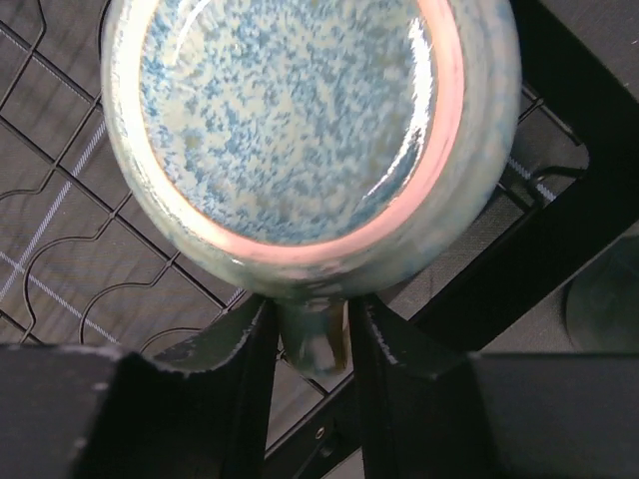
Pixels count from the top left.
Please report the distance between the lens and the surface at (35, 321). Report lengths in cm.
Close to 23.4cm.
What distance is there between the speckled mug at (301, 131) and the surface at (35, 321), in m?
About 0.239m.
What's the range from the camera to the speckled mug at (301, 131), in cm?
The camera is 8.1cm from the speckled mug at (301, 131).
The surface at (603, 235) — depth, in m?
Its depth is about 0.120m.
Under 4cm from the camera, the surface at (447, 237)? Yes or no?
No
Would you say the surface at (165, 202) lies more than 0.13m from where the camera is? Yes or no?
No
